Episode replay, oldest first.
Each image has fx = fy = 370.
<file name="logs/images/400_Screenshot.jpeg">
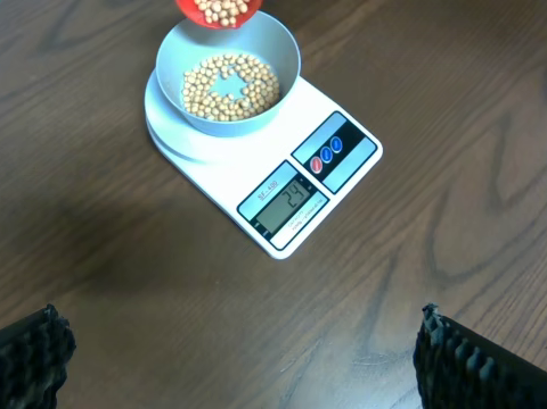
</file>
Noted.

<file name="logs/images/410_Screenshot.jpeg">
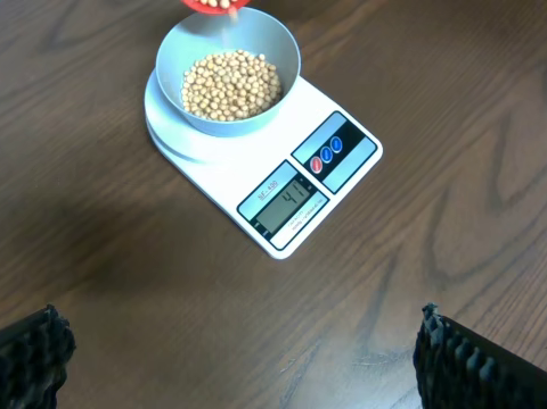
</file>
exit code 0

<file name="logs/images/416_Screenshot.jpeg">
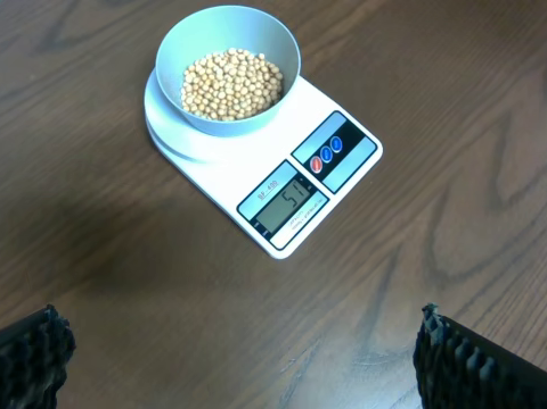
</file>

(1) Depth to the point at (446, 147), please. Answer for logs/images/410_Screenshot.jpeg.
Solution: around 383 millimetres
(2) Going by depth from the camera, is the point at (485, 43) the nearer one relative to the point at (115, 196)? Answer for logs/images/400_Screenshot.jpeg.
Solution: no
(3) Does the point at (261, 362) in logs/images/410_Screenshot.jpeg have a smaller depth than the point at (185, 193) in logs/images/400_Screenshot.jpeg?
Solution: yes
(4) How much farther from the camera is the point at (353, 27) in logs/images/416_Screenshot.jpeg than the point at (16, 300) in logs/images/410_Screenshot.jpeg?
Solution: 121 millimetres
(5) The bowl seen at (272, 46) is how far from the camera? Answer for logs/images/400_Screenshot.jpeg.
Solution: around 342 millimetres
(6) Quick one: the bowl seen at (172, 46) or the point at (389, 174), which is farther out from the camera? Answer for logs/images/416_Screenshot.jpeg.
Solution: the point at (389, 174)
